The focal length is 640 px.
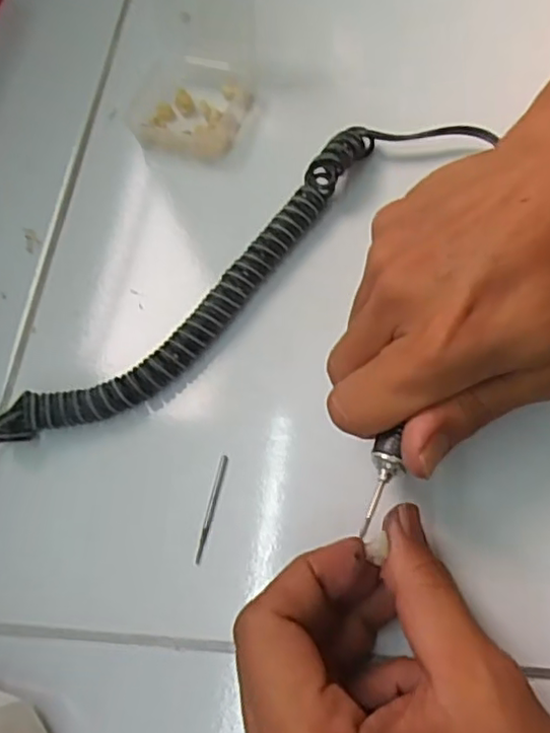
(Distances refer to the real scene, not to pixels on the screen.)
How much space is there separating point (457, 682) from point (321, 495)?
0.318 ft

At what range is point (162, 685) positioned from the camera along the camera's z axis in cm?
26.1

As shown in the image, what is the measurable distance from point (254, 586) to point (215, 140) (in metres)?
0.226

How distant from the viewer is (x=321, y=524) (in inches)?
10.61

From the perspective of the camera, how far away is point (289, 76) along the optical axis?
352 mm

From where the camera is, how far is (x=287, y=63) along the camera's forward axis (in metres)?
0.354

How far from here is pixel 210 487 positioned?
28.2 centimetres

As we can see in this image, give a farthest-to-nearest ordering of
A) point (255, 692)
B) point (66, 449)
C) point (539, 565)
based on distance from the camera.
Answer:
1. point (66, 449)
2. point (539, 565)
3. point (255, 692)

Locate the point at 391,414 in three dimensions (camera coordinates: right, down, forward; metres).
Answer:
(0.044, 0.016, 0.226)

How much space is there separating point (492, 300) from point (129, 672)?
0.196m

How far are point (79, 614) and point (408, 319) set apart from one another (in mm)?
176

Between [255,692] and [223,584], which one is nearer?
[255,692]

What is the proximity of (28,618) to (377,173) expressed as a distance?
256 millimetres

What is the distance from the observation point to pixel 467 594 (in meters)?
0.250

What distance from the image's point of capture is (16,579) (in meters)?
0.284

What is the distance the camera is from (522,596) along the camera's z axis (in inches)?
9.73

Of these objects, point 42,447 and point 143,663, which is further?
point 42,447

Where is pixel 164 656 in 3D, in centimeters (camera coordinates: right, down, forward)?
(-3.9, 10.9, 26.4)

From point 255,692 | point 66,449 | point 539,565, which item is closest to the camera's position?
point 255,692

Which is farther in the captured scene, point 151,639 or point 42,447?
point 42,447

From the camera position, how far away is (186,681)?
260 mm

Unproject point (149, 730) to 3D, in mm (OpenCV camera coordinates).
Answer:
(-43, 133, 257)

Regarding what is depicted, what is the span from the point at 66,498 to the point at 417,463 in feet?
0.510
